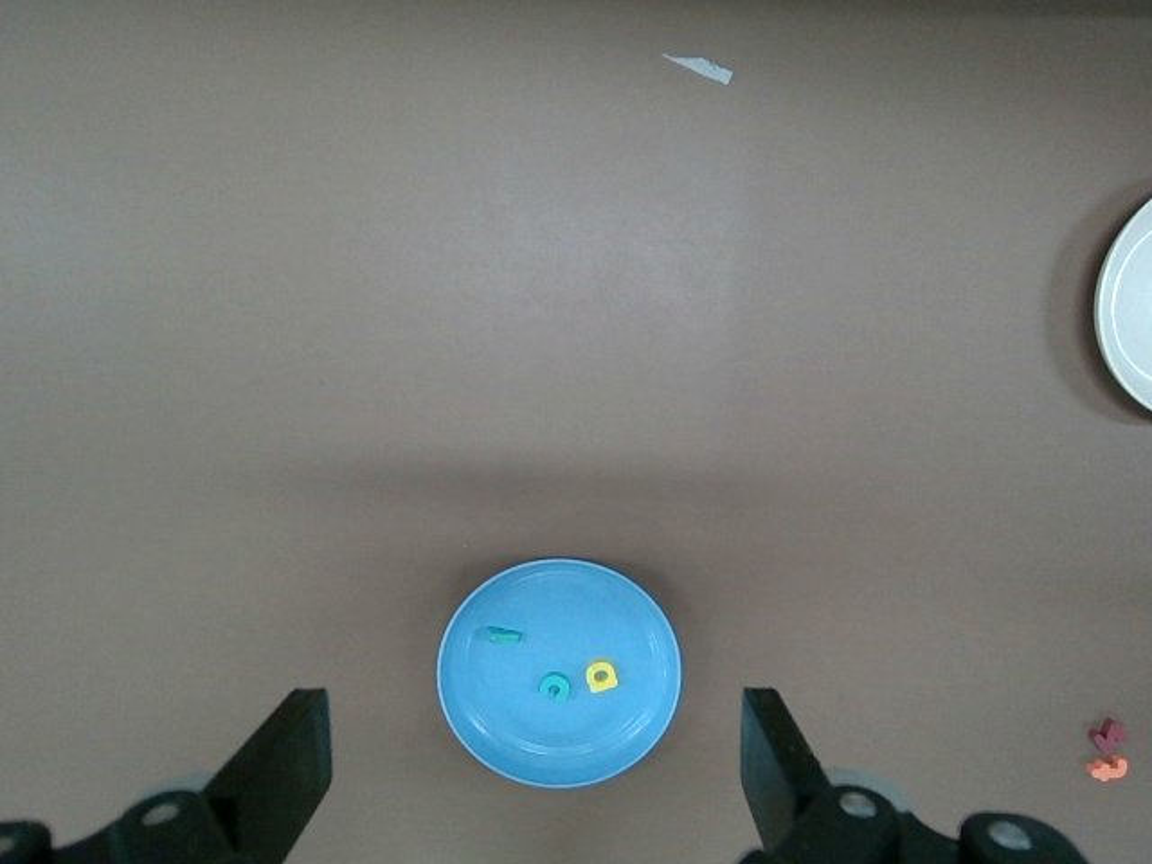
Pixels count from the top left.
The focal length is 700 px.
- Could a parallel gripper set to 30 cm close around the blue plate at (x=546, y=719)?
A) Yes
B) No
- A)
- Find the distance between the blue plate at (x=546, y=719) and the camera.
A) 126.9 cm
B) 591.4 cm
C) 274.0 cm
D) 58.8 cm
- D)
